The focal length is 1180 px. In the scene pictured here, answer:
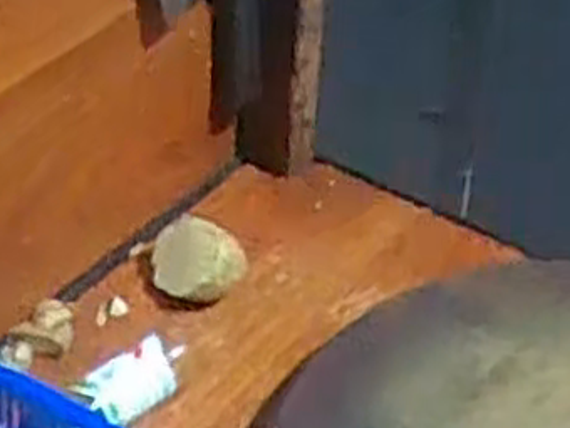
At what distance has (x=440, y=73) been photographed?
108.0 centimetres

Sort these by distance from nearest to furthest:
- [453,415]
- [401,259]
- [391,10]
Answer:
[453,415] < [401,259] < [391,10]

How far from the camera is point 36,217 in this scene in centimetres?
74.9

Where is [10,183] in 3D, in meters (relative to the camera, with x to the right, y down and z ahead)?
(-0.168, -0.018, 0.717)

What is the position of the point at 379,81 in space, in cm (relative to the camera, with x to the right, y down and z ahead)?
(8.7, -12.3, 110.0)

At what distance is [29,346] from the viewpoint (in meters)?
0.740

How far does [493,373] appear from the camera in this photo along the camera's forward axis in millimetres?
690

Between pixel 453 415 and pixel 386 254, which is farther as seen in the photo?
pixel 386 254

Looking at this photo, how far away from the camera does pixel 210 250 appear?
0.784m

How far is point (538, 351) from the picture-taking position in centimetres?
69.5

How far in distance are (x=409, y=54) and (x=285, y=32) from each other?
0.225 meters

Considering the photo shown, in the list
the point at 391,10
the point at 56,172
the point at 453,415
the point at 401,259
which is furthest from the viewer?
the point at 391,10

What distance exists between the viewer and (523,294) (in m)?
0.731

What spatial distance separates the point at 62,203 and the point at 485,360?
0.279 meters

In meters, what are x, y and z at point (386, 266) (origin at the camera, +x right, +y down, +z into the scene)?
(0.069, 0.035, 0.816)

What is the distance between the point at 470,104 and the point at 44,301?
0.532 m

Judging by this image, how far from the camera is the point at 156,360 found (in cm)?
70.8

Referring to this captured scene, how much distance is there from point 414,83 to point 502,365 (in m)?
0.452

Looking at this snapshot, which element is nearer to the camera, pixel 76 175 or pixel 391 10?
pixel 76 175

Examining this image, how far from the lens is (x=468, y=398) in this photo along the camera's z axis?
0.672m

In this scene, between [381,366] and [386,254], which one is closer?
[381,366]

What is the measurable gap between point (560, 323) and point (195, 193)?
27.8 centimetres

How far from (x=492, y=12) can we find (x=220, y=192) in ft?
0.966
